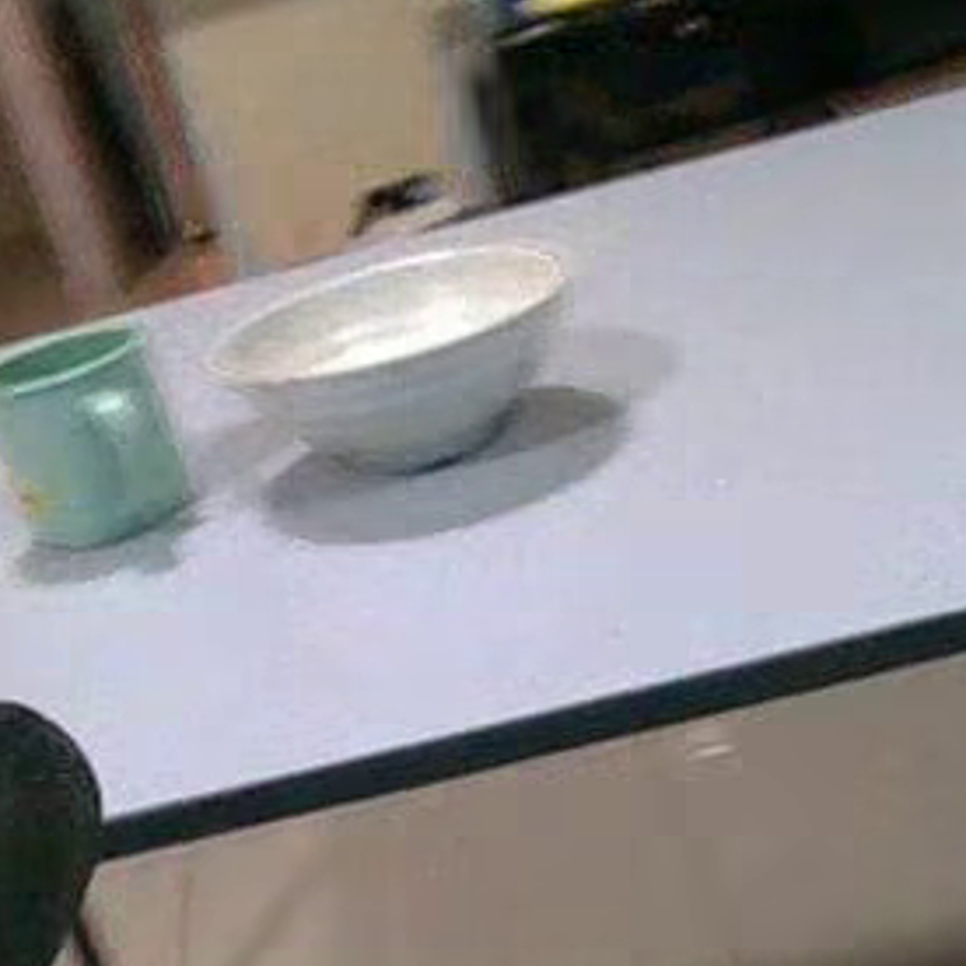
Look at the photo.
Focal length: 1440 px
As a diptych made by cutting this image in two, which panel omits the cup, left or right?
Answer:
Right
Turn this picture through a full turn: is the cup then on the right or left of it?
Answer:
Left
